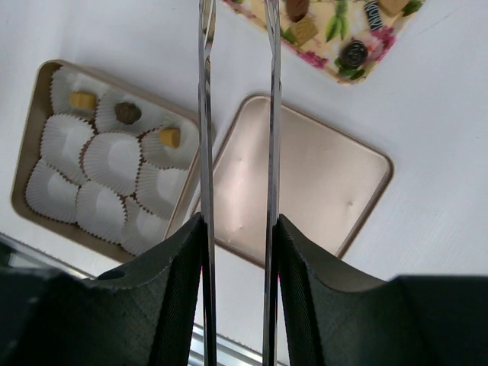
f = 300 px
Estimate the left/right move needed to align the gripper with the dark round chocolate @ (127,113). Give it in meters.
Roughly 0.131 meters to the left.
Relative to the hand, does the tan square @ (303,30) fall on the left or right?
Right for the tan square @ (303,30).
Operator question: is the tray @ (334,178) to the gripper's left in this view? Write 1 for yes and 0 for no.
0
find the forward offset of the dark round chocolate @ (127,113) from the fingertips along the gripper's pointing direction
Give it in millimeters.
192 millimeters more.
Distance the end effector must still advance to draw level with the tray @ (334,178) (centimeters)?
About 14.1 centimeters.
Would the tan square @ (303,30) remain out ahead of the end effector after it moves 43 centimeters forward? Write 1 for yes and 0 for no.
0
